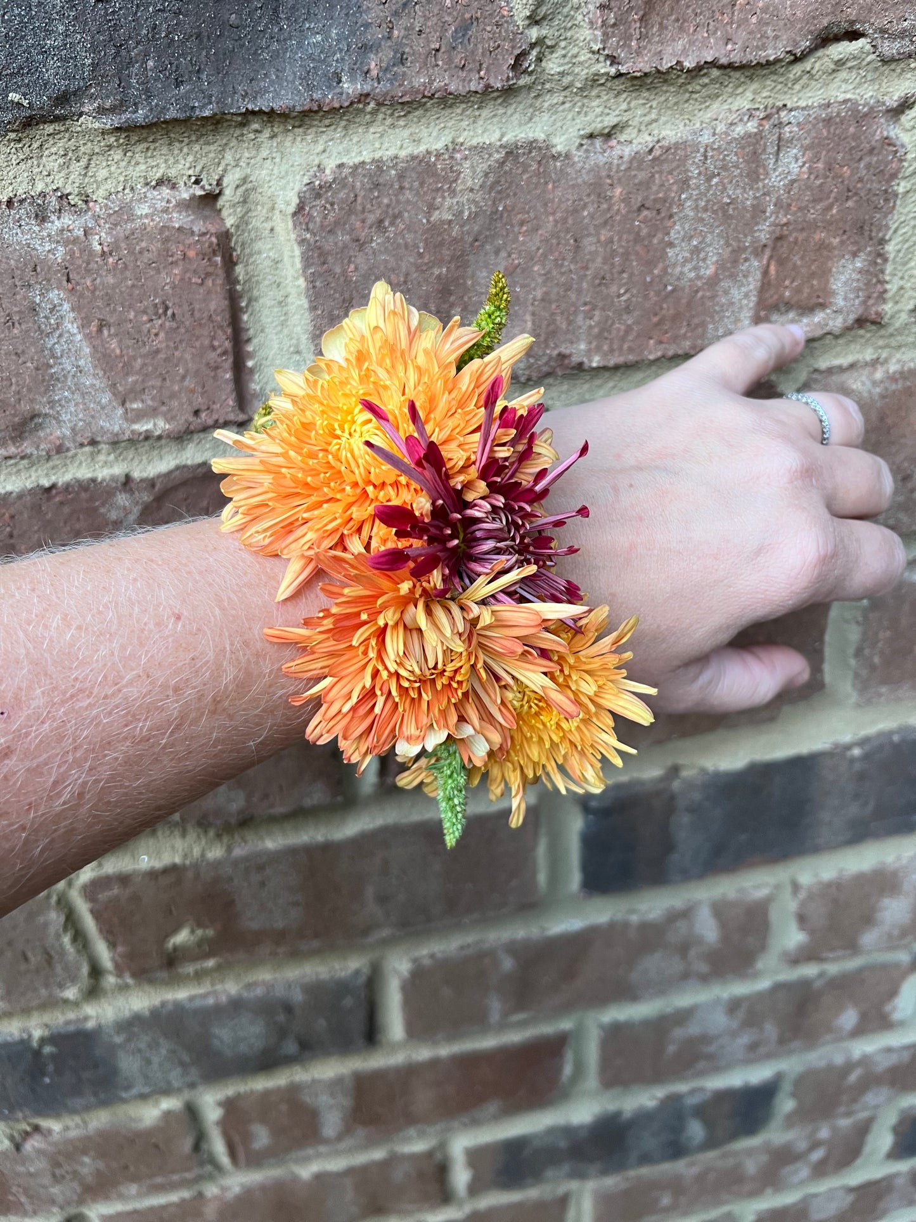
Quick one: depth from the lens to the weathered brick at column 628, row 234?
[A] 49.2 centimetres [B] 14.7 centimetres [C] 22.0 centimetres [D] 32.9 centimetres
D
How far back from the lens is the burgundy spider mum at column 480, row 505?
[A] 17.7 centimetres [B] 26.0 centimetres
B
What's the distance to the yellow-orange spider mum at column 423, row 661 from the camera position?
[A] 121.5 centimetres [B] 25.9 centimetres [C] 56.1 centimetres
B
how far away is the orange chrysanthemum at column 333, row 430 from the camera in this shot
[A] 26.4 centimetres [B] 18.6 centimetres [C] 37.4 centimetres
A
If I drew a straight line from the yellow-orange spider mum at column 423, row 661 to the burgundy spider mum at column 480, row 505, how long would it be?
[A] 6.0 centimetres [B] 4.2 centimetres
B
